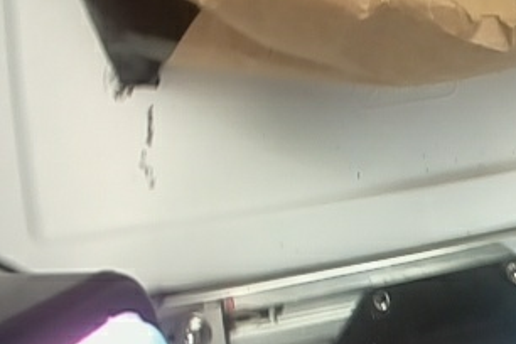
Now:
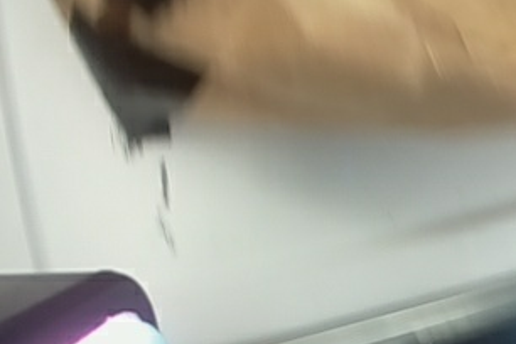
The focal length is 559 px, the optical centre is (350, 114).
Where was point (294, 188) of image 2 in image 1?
[271, 141]
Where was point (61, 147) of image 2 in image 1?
[59, 89]
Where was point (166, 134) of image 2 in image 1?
[155, 83]
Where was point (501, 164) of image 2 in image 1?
[466, 134]
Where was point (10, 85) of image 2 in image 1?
[16, 28]
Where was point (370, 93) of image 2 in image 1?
[329, 33]
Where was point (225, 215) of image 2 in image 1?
[205, 161]
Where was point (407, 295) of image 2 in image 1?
[369, 249]
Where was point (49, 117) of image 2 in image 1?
[50, 60]
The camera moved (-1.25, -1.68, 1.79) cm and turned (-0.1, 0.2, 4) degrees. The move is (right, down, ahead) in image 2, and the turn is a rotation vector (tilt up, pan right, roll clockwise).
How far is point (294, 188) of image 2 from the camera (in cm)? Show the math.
Same point in image 1: (271, 141)
Lens distortion: small
Corrected for the turn = (271, 141) rotated by (0.1, -0.2, -4) degrees = (271, 146)
Parallax in y = 146 - 188 = -42 px
Pixels from centre = 146 - 114 = 32 px
Depth = (focal length * move down - pixels from centre * move ahead) / parallax = (559 * (-1.68) - 32 * 1.79) / (-42) = (-939.12 - 57.28) / (-42) = -996.4 / (-42) = 23.7 cm
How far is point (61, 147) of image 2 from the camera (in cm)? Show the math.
Same point in image 1: (59, 89)
Lens distortion: too large to triangulate
Depth by eye: about 23.6 cm
